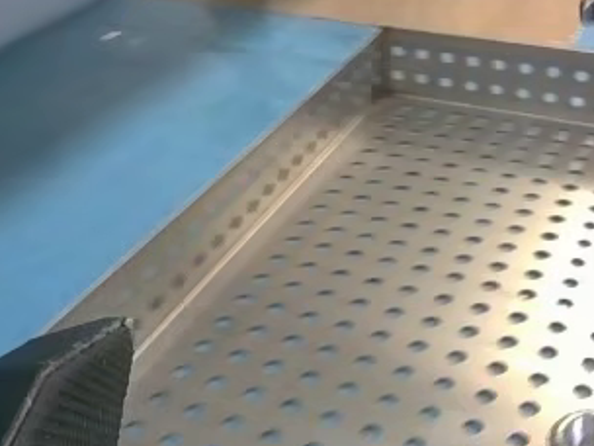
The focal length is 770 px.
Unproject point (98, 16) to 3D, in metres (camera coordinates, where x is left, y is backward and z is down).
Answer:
(0.156, -0.616, -0.161)

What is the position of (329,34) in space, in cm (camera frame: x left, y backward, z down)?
(-2.3, -54.4, -13.1)

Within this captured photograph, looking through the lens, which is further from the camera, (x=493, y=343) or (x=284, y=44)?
(x=284, y=44)

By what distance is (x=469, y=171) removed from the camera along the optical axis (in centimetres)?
37.9

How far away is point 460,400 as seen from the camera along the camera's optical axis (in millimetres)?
253

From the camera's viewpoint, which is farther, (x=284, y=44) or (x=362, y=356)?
(x=284, y=44)

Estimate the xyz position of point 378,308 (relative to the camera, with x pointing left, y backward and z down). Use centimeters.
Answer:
(-3.2, -29.6, 3.4)

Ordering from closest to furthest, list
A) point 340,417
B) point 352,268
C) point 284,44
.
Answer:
point 340,417 < point 352,268 < point 284,44

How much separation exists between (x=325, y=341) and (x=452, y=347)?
47mm

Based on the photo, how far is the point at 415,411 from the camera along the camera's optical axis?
251 millimetres

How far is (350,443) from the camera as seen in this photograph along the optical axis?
0.241m

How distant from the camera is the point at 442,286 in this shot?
305mm

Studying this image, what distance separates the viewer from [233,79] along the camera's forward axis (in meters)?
0.489

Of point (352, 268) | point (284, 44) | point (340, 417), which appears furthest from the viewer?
point (284, 44)

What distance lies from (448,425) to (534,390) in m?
0.034

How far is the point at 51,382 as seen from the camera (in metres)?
0.077

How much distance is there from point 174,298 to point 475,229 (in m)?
0.134

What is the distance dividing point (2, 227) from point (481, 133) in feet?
0.810

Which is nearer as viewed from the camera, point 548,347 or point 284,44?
point 548,347

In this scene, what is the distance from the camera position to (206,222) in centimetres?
32.8

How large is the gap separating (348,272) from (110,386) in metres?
0.229

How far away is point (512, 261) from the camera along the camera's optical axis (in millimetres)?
316

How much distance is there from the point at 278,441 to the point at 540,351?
10.1 cm
